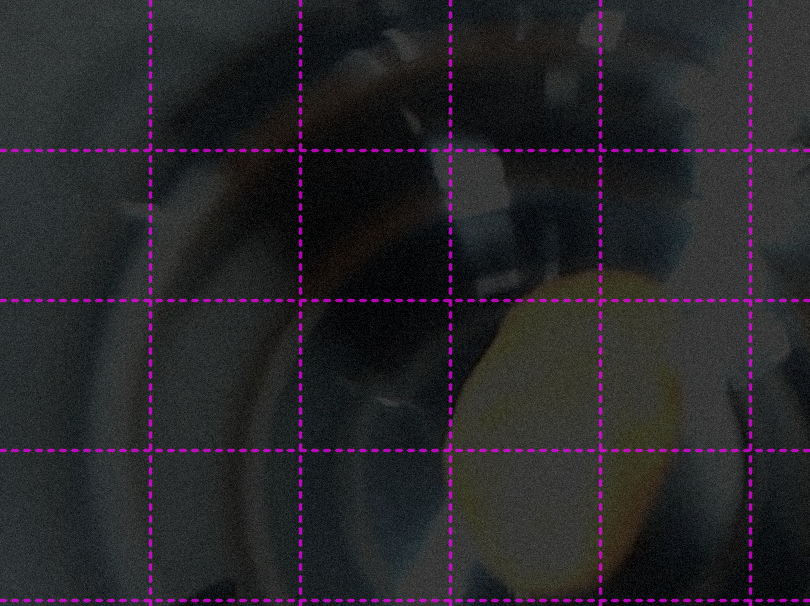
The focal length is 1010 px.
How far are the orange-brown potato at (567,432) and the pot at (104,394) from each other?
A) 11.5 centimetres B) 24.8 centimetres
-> A
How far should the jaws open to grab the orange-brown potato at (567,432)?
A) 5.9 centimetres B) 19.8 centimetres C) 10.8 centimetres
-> A
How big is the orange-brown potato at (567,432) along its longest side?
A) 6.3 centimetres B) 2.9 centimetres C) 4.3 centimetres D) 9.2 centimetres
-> D
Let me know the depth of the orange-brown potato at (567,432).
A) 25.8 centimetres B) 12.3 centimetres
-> A
